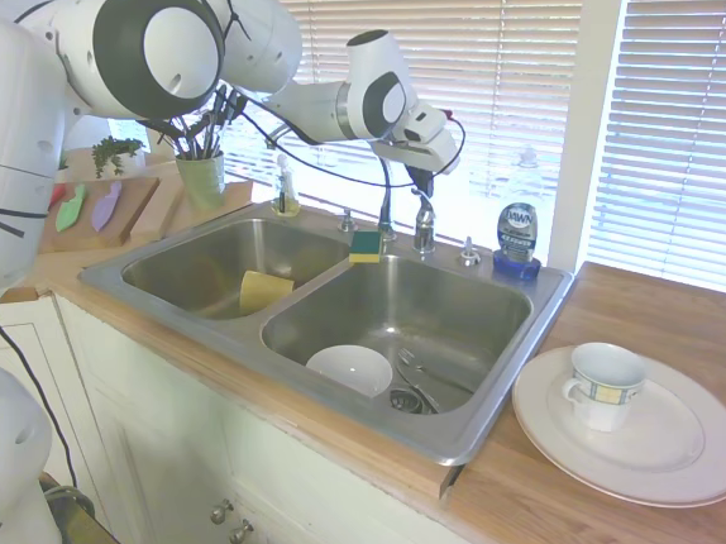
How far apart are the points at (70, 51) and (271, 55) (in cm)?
20.2
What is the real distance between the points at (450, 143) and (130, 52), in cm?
56.7
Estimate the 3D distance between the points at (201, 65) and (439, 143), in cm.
49.5
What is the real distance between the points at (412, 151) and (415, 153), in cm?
0.7
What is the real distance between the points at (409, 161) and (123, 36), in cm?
60.8
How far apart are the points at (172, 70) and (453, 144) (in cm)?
54.5
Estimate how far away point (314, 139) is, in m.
0.798
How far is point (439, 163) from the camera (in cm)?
84.2
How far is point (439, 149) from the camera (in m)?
0.824
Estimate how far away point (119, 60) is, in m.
0.366
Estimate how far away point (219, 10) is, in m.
0.471
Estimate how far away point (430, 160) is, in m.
0.860
